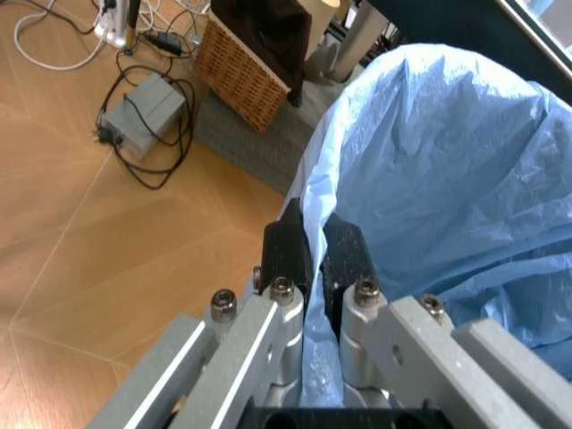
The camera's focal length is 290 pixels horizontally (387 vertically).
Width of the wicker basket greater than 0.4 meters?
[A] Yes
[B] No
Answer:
[B]
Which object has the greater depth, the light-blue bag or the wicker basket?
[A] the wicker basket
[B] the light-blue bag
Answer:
[A]
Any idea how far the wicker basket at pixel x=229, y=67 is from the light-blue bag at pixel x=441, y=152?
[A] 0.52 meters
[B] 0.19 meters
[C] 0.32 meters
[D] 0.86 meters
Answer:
[D]
